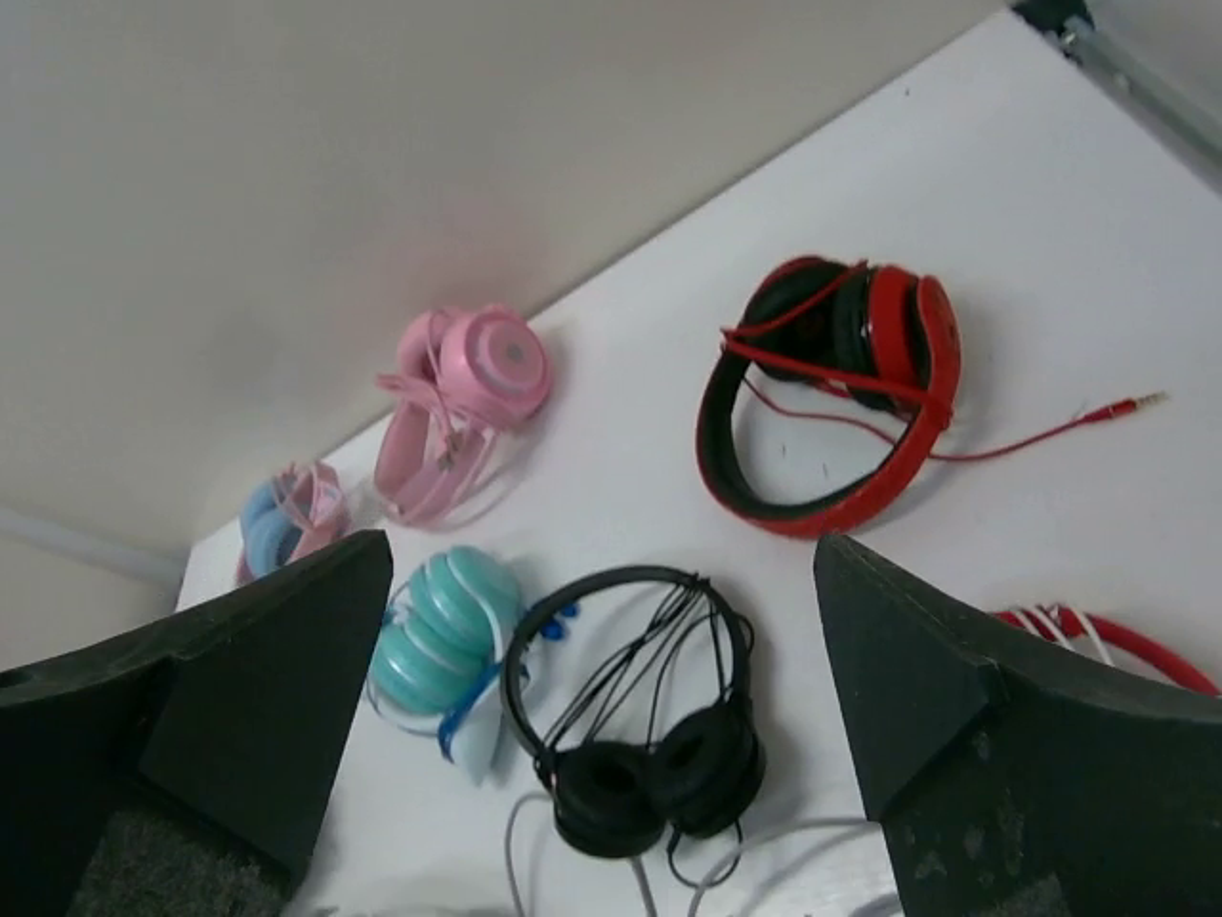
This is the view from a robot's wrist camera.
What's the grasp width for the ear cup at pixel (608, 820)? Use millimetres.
Roughly 50 mm
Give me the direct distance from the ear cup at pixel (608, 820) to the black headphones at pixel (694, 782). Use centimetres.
Roughly 5 cm
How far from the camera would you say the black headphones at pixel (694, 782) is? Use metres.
Roughly 0.39 m
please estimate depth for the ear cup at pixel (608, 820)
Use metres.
Roughly 0.40 m
